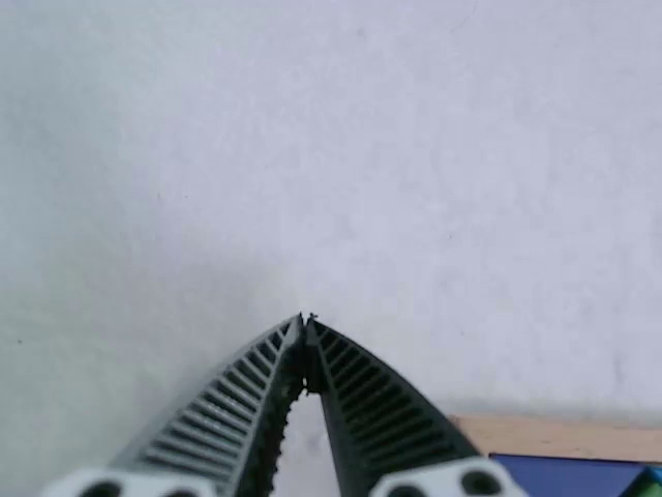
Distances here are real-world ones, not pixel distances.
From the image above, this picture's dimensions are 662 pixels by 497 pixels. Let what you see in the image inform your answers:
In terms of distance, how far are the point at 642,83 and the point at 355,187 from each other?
0.393 feet

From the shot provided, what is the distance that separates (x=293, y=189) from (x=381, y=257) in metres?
0.04

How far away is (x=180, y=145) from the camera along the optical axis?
16.7 cm

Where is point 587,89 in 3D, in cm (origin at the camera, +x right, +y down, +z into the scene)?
(9.7, -6.1, 17.8)

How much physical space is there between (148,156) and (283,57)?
62mm

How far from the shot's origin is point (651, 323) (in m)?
0.16

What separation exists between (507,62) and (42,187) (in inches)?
6.88

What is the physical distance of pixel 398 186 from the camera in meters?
0.17

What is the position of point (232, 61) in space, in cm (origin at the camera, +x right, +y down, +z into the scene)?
(-3.7, -7.0, 17.5)

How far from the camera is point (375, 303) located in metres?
0.16

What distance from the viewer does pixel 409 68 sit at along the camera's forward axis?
0.18m

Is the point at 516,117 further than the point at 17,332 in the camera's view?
Yes

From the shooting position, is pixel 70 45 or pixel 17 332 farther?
pixel 70 45

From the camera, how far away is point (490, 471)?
0.252ft

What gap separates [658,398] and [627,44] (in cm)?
13.3

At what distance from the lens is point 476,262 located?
0.16 meters

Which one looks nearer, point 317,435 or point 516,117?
point 317,435

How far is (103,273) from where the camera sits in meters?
0.16

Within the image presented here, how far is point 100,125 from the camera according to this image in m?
0.17

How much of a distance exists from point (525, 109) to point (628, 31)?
57mm

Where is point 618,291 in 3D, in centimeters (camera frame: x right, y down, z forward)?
(9.9, 1.4, 16.2)
